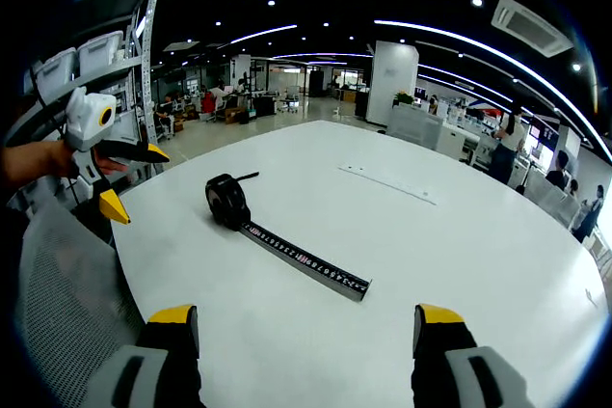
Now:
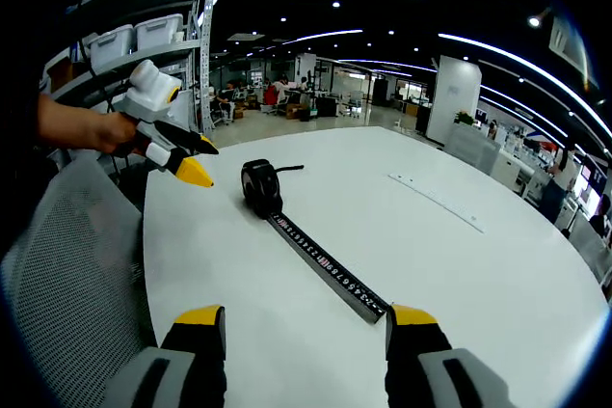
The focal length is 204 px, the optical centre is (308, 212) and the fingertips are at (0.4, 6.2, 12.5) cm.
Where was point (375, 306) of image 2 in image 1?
[358, 286]
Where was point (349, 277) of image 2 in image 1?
[328, 267]
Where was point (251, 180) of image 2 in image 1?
[218, 197]
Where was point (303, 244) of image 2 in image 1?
[279, 247]
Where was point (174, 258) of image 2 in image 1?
[154, 280]
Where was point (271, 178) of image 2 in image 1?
[237, 192]
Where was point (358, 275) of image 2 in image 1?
[335, 263]
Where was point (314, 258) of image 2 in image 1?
[293, 257]
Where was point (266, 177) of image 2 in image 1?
[232, 192]
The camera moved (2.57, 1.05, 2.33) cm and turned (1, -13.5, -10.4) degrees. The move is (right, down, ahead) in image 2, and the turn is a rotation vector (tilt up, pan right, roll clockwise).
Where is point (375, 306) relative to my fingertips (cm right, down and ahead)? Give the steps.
In image 1: (358, 286)
Lens distortion: too large to triangulate
Depth by eye ≈ 20.1 cm
Right of the camera ≈ 7.5 cm
Down from the camera ≈ 10.5 cm
Offset = (right, down, depth) - fingertips = (7.5, 10.5, 20.1) - (0.4, 6.2, 12.5) = (7.1, 4.3, 7.6) cm
Would closing now pinch that exact spot? no
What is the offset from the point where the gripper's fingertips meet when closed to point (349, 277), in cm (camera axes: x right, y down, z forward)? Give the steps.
In image 1: (328, 267)
Lens distortion: too large to triangulate
Depth by eye ≈ 23.6 cm
Right of the camera ≈ 5.0 cm
Down from the camera ≈ 7.9 cm
Offset = (right, down, depth) - fingertips = (5.0, 7.9, 23.6) - (0.4, 6.2, 12.5) = (4.6, 1.7, 11.1) cm
Would closing now pinch that exact spot? no
